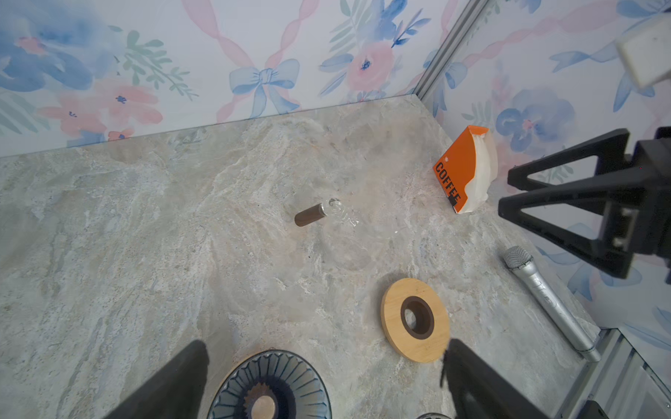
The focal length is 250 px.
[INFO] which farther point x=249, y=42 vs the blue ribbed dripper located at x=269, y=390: point x=249, y=42
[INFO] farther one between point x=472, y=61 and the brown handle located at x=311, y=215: point x=472, y=61
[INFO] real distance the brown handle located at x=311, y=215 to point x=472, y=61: 62 cm
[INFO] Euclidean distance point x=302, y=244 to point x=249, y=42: 33 cm
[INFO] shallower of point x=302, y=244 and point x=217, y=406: point x=217, y=406
